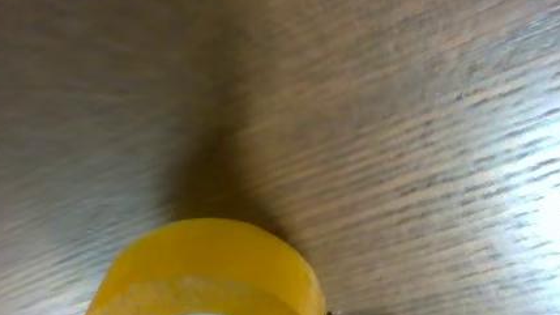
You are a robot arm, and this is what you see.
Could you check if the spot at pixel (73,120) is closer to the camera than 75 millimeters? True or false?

False

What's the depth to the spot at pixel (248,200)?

About 98 millimeters

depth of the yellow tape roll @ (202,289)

About 71 millimeters

